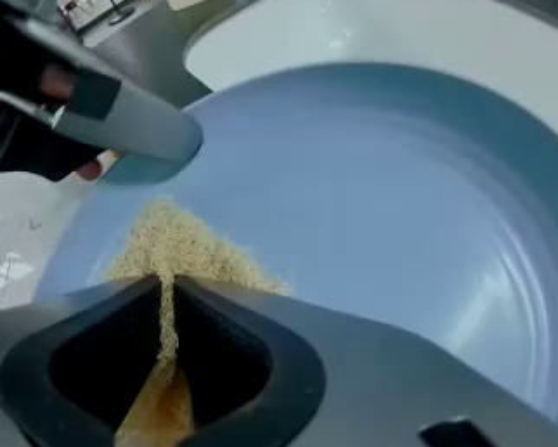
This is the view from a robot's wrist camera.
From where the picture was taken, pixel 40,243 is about 101 cm away.
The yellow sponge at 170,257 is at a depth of 11 cm.
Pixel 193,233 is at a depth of 12 cm.
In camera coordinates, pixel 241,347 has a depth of 8 cm.
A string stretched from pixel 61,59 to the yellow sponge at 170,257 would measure 9 cm.
